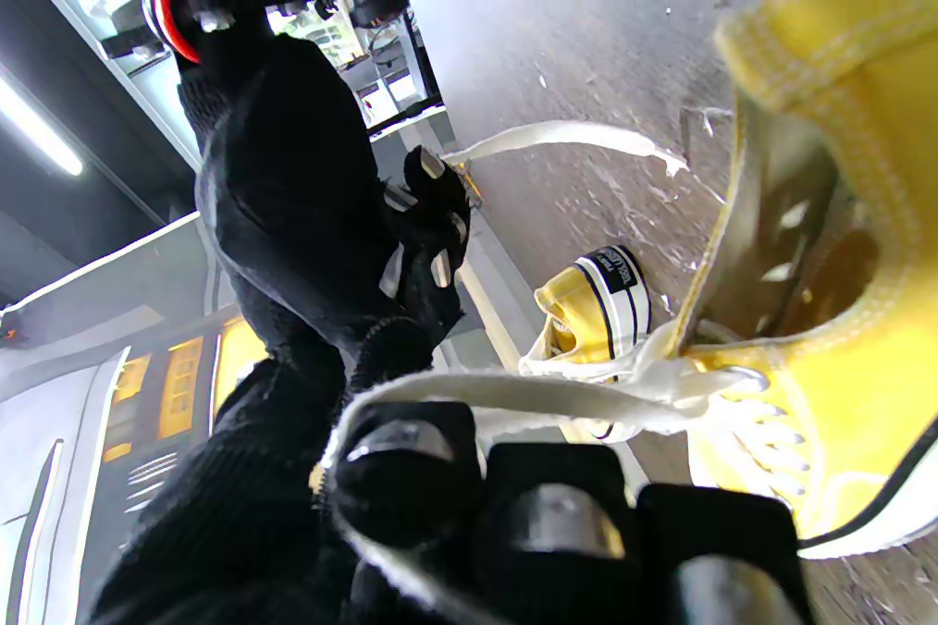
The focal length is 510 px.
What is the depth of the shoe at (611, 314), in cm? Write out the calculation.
True size ≈ 7.3 cm
Edge pixels: (540, 306), (650, 319)
Size in the image = √((650 - 540)² + (319 - 306)²) = 111 px
Depth = focal length · true size / size in the image = 510 · 7.3 / 111 = 33.5 cm
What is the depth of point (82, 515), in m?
0.718
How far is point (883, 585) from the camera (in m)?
0.206
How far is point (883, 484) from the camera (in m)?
0.131
